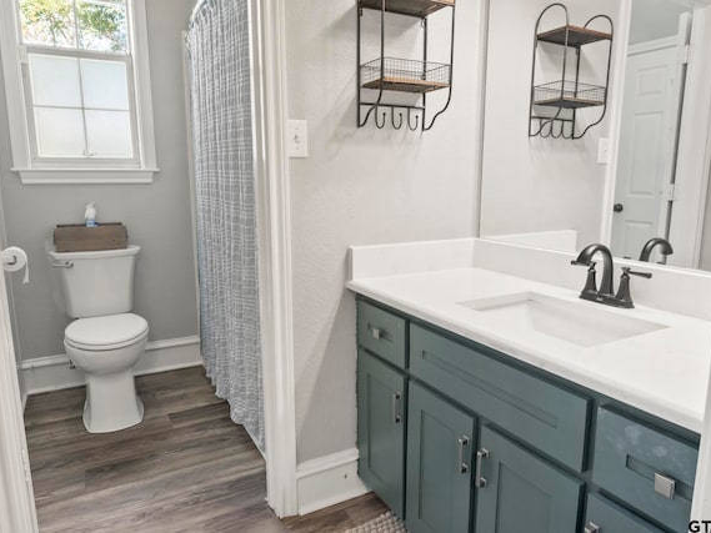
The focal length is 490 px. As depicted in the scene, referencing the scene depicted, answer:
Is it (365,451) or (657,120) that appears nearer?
(657,120)

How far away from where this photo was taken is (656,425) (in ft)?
2.75

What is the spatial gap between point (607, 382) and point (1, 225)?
2.70 metres

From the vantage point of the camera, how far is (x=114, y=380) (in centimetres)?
239

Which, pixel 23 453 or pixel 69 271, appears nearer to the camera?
pixel 23 453

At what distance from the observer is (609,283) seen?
1416 mm

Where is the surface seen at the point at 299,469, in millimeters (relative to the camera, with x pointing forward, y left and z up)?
(1808, 208, -753)

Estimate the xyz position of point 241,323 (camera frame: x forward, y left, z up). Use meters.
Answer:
(2.12, 0.49, -0.25)

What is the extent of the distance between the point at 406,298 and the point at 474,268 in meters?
0.60

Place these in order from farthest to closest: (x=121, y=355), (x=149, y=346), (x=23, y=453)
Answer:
(x=149, y=346)
(x=121, y=355)
(x=23, y=453)

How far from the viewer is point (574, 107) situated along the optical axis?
1699mm

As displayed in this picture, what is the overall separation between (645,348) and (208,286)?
84.6 inches

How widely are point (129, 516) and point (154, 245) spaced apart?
158 cm

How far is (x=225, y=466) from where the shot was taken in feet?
6.88

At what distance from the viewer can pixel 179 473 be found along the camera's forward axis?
2040 mm

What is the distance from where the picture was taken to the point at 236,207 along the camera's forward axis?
80.8 inches

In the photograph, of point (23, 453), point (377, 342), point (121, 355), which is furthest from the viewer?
point (121, 355)

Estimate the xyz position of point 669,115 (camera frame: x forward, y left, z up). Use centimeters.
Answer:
(131, -84, 40)

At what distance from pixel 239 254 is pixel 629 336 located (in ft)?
4.80

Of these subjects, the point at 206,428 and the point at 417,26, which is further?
the point at 206,428

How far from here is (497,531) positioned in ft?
3.95

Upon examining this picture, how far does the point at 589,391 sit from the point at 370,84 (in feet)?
3.89

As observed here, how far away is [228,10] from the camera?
1.88 m
